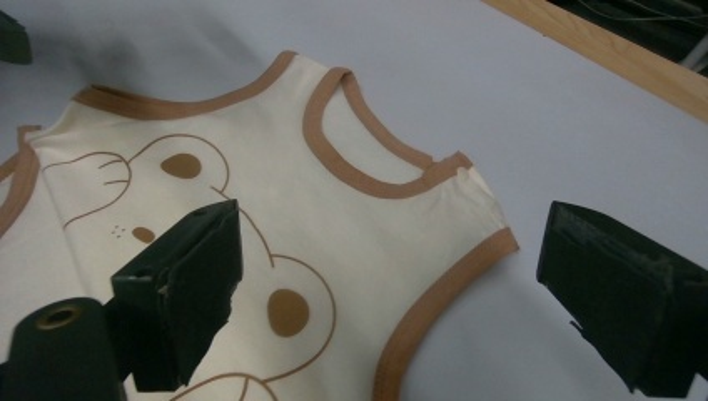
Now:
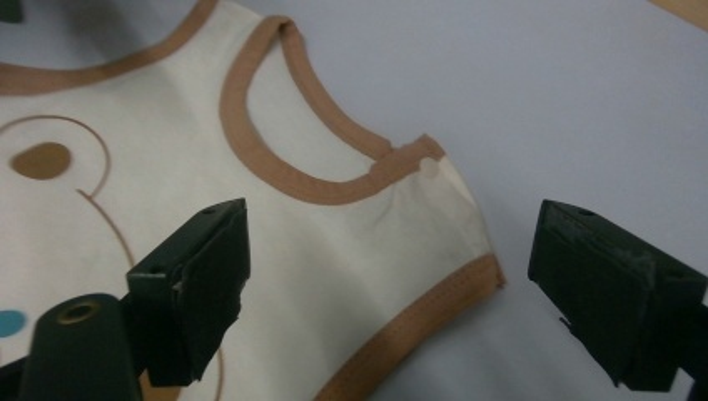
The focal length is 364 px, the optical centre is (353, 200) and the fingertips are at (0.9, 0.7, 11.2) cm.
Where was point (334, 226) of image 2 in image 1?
[400, 213]
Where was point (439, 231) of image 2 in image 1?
[474, 213]
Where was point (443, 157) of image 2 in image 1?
[471, 167]
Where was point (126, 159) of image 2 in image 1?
[240, 166]
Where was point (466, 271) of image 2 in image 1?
[491, 240]
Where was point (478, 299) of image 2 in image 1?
[501, 257]
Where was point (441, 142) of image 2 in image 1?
[470, 157]
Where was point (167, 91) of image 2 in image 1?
[263, 118]
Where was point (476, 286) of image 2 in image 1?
[498, 249]
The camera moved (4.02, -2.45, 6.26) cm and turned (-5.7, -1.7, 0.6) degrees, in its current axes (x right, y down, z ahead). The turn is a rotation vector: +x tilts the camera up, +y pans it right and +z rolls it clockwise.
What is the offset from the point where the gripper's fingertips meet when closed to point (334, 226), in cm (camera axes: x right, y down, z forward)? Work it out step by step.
Match in image 1: (400, 213)
Lens distortion: small
Without the rotation = (400, 213) rotated by (5.7, 1.7, -0.6) degrees = (411, 176)
Shift in x = 411 - 334 = 77 px
Pixels from centre = 411 - 353 = 58 px
Depth = (focal length × move right - pixels from centre × move ahead) / shift = (364 × 4.02 - 58 × 6.26) / 77 = (1463.28 - 363.08) / 77 = 1100.2 / 77 = 14.3 cm
Right of the camera = (x - centre x) × depth / focal length = (334 - 353) × 14.3 / 364 = -0.7 cm
Down from the camera = (y - centre y) × depth / focal length = (226 - 200) × 14.3 / 364 = 1.0 cm
Offset = (right, down, depth) - fingertips = (-0.7, 1.0, 14.3) - (0.9, 0.7, 11.2) = (-1.6, 0.3, 3.1) cm
Is that point where the fingertips would close? no
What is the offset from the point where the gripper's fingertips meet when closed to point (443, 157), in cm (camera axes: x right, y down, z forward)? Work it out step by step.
Match in image 1: (471, 167)
Lens distortion: small
Without the rotation = (471, 167) rotated by (5.7, 1.7, -0.6) degrees = (484, 128)
Shift in x = 484 - 443 = 41 px
Pixels from centre = 484 - 353 = 131 px
Depth = (focal length × move right - pixels from centre × move ahead) / shift = (364 × 4.02 - 131 × 6.26) / 41 = (1463.28 - 820.06) / 41 = 643.22 / 41 = 15.7 cm
Right of the camera = (x - centre x) × depth / focal length = (443 - 353) × 15.7 / 364 = 3.9 cm
Down from the camera = (y - centre y) × depth / focal length = (157 - 200) × 15.7 / 364 = -1.9 cm
Offset = (right, down, depth) - fingertips = (3.9, -1.9, 15.7) - (0.9, 0.7, 11.2) = (3.0, -2.6, 4.5) cm
Is that point where the fingertips would close? no
